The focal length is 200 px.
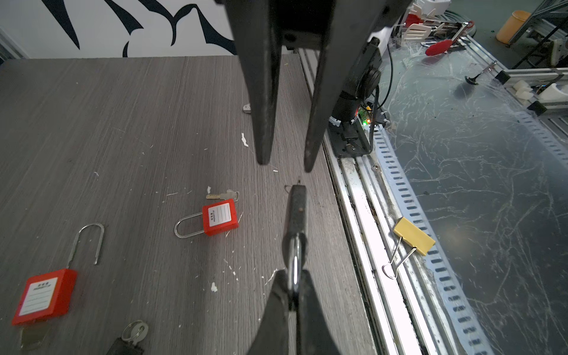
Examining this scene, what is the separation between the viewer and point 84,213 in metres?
0.30

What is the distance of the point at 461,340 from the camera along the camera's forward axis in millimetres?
242

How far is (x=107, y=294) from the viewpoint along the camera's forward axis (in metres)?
0.25

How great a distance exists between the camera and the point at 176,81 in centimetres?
46.8

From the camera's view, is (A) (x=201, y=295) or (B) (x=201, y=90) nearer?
(A) (x=201, y=295)

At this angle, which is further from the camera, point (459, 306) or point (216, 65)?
point (216, 65)

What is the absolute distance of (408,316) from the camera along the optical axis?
0.842ft

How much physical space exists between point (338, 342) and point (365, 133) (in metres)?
0.33

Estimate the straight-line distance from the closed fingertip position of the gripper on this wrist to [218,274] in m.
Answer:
0.21

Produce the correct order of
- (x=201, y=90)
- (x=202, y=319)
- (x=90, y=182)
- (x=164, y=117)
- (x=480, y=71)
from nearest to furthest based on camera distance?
(x=202, y=319), (x=90, y=182), (x=164, y=117), (x=201, y=90), (x=480, y=71)

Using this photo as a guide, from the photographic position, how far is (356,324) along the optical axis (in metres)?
0.25

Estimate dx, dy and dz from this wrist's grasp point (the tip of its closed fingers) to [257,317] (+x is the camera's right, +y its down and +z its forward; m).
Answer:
(-0.041, 0.120, 0.151)

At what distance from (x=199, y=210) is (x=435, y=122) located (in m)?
0.50

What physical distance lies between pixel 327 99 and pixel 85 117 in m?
0.53

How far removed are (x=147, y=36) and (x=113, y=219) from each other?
48.3 centimetres

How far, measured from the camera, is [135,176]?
335 mm

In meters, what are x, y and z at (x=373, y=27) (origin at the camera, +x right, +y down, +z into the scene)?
(0.034, -0.054, 0.082)

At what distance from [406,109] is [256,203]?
38.9 cm

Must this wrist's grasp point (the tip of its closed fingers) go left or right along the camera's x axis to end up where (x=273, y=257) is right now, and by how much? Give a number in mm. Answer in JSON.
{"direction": "left", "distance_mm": 25}

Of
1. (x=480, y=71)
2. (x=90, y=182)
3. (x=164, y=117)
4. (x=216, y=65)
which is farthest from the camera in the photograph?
(x=480, y=71)

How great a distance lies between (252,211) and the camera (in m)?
0.32

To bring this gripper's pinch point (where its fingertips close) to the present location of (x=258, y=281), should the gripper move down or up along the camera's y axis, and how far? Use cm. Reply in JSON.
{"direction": "down", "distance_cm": 8.9}

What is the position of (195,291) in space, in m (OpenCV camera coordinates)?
(-0.124, 0.147, 0.255)

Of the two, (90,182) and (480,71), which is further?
(480,71)

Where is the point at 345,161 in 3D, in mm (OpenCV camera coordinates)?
(102, -14, 374)

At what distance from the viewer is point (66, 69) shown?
467 mm

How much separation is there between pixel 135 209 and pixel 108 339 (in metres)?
0.15
